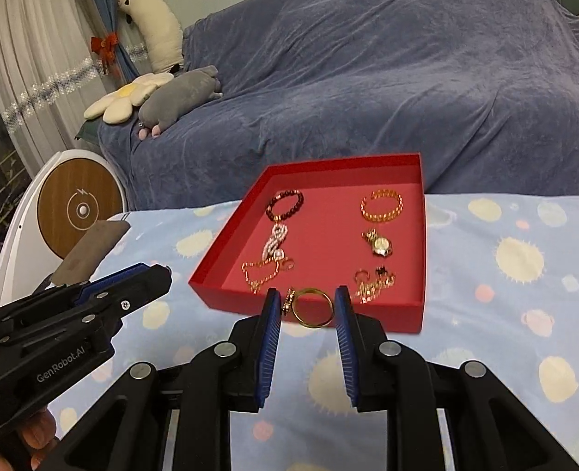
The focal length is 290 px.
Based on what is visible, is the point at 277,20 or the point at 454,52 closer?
the point at 454,52

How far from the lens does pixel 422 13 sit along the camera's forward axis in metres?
0.768

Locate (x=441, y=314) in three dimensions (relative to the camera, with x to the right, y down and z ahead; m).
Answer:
(0.141, 0.076, 0.231)

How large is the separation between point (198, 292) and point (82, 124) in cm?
152.4

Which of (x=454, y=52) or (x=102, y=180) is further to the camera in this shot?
(x=102, y=180)

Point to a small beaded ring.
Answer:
(290,301)

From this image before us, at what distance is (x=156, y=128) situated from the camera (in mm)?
1057

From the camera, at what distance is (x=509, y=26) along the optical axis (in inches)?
24.98

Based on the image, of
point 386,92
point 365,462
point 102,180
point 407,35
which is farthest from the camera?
point 102,180

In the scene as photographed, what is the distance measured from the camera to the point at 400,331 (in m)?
0.230

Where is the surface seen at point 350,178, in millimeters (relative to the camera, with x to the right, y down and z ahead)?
(91, -84, 411)

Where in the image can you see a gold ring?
[313, 307]

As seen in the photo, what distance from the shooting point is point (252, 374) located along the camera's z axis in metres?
0.075

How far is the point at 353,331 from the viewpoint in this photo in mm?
91

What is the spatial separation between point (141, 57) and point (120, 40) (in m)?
0.214

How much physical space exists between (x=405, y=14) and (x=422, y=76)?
36.8cm

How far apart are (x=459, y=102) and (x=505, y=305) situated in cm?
62.5

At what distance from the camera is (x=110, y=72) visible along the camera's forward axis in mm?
1284

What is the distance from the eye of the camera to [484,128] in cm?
58.5

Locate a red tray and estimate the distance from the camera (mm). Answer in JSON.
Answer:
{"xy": [227, 240], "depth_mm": 362}
